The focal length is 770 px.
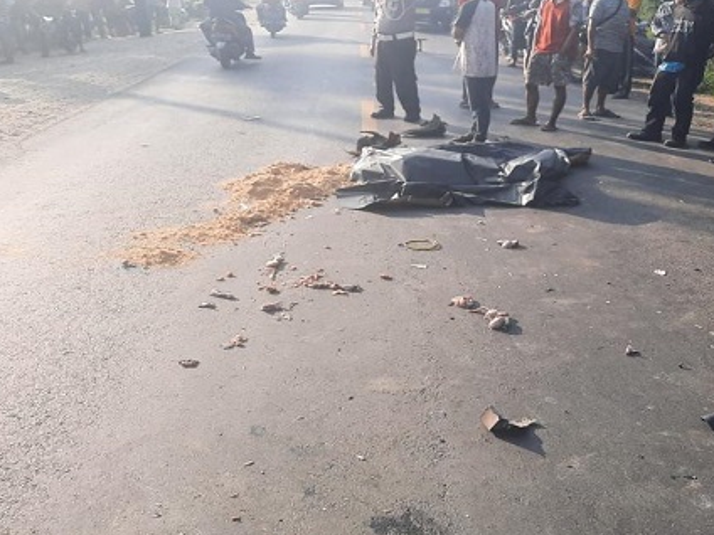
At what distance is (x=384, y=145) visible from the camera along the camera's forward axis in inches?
305

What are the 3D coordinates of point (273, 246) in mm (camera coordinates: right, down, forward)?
(-570, -151, 5500)

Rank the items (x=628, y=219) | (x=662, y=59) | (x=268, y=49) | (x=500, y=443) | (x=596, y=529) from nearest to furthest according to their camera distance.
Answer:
1. (x=596, y=529)
2. (x=500, y=443)
3. (x=628, y=219)
4. (x=662, y=59)
5. (x=268, y=49)

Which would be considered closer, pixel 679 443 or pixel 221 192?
pixel 679 443

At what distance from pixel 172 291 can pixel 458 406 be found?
211 centimetres

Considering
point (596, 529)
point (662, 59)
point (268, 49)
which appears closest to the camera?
point (596, 529)

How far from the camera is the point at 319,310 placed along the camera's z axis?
448 cm

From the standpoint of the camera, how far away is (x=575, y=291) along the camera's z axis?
459cm

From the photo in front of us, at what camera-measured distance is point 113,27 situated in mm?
24683

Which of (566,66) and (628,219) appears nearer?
(628,219)

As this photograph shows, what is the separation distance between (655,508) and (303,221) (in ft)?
12.6

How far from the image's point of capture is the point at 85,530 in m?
2.78

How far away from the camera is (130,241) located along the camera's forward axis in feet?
18.5

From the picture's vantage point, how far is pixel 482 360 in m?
3.81

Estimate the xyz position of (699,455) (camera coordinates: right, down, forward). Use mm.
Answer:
(1359, 747, 2974)

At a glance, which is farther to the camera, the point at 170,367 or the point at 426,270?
the point at 426,270

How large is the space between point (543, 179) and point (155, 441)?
4.25 metres

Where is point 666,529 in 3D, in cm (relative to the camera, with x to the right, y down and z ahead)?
(106, 90, 259)

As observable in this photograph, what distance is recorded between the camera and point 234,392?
3.62 metres

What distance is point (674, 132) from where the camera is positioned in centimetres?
833

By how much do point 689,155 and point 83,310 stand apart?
6.30 m

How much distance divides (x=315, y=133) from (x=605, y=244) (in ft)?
14.7

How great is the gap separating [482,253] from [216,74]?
33.9 feet
